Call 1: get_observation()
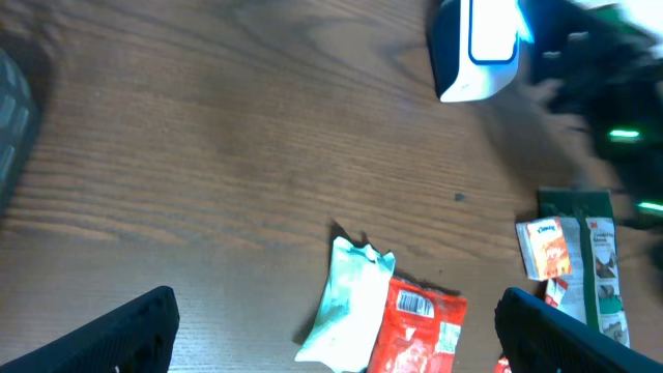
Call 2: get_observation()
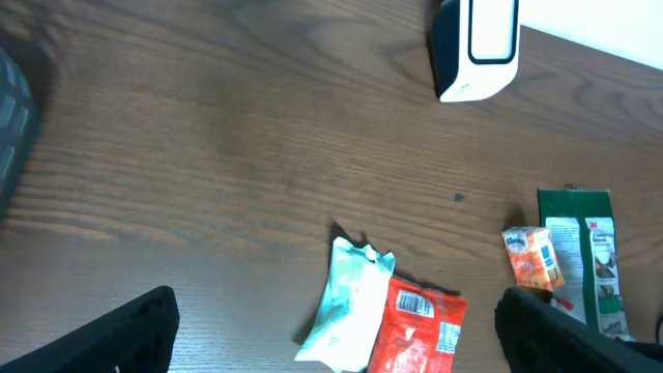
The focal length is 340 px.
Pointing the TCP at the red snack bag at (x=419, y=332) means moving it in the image down.
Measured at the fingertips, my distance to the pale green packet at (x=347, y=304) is 25.8 cm.
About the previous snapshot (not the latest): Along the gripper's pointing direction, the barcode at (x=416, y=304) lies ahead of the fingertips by 20.2 cm.
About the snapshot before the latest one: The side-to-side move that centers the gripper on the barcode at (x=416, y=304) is 9.0 cm to the right.
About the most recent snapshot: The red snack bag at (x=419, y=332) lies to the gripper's right.
